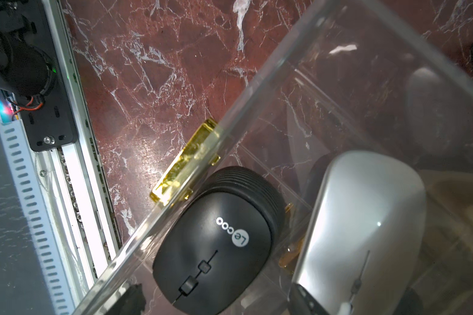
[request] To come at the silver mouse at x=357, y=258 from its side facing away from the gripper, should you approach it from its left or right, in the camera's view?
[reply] right
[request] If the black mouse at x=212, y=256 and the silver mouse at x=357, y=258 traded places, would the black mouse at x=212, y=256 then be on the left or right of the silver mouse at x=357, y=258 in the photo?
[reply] right
